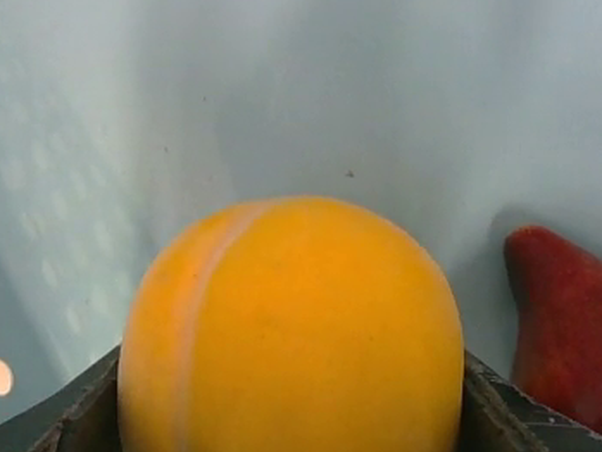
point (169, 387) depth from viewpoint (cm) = 10
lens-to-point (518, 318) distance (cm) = 15
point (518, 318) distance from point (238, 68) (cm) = 8
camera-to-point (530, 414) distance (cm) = 10
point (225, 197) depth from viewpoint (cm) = 16
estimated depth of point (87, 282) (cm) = 17
